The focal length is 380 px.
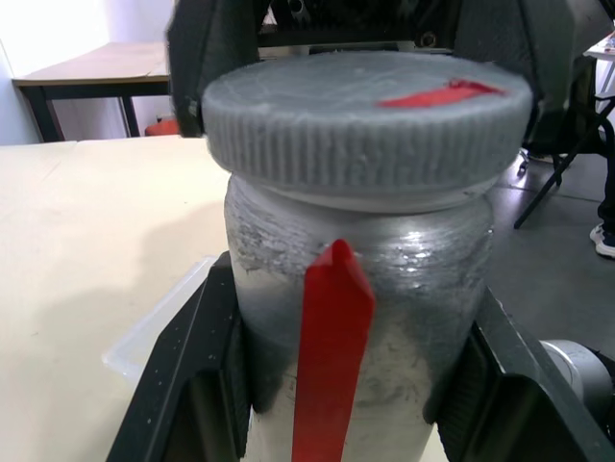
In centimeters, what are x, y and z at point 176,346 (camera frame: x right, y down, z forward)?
(-2.1, 1.9, 6.1)

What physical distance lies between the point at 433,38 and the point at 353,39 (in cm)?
2.2

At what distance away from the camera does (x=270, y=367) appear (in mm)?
65

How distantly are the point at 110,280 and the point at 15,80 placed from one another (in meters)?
1.043

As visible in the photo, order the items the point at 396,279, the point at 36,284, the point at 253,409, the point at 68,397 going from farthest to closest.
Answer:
the point at 36,284 → the point at 68,397 → the point at 253,409 → the point at 396,279

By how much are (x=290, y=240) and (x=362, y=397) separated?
0.029 metres

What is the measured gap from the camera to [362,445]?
6.7cm

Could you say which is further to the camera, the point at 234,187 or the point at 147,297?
the point at 147,297

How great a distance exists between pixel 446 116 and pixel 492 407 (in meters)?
0.046

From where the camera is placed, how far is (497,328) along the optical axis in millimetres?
64

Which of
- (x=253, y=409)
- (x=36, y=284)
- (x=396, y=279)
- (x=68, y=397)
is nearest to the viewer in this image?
(x=396, y=279)

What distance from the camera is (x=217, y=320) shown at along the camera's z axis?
0.064m

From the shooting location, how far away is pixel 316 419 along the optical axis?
62mm

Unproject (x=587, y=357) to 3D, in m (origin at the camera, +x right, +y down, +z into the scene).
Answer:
(0.242, 0.109, 0.321)

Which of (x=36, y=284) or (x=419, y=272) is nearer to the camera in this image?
(x=419, y=272)

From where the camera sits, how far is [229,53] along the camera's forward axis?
0.069m

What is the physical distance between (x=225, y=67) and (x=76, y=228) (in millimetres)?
402

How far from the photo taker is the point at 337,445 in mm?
66

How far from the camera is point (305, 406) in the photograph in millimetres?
61

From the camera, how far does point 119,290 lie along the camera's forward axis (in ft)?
1.032

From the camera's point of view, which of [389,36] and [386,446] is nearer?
[386,446]

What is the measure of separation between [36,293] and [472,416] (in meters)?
0.353

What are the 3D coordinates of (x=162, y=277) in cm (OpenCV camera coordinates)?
(-12.4, 4.1, 32.8)
